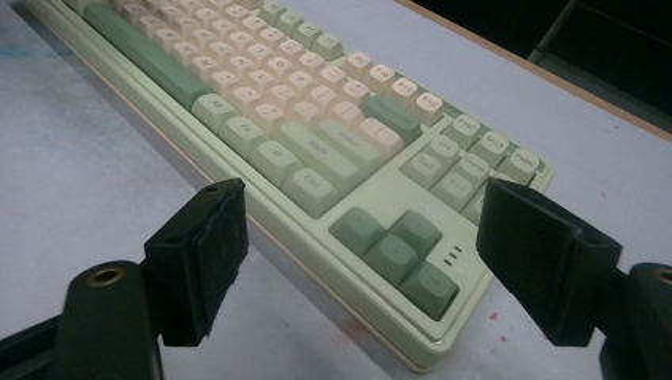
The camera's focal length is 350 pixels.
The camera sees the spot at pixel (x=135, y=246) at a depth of 149 millimetres.
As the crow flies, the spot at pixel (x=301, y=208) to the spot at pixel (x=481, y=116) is 214 millimetres.
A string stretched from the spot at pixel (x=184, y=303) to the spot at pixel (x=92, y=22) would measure 233 millimetres.
